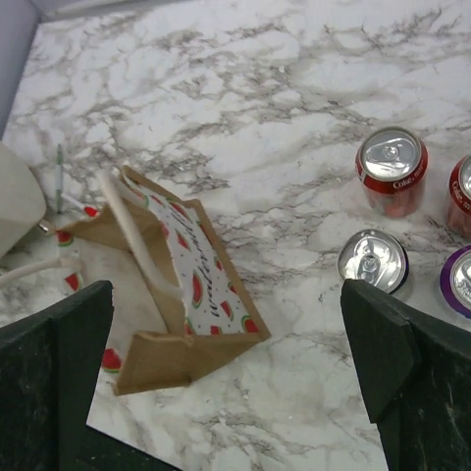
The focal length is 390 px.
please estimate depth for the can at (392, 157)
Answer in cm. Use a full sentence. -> The range from the camera to the can at (392, 157) is 34.8 centimeters.
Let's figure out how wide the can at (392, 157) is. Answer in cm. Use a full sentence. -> The width across the can at (392, 157) works out to 6.0 centimeters.
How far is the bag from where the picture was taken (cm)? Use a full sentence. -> Measured from the camera, the bag is 33.5 centimeters away.
